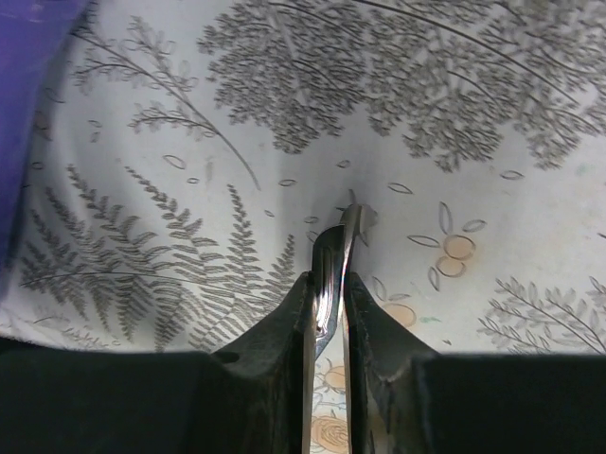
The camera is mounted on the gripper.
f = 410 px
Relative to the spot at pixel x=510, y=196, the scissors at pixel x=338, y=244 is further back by 0.027 m.
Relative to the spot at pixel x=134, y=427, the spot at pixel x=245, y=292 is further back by 0.140 m.
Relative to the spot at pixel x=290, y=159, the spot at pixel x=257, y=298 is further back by 0.033 m.
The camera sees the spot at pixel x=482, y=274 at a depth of 0.132 m.
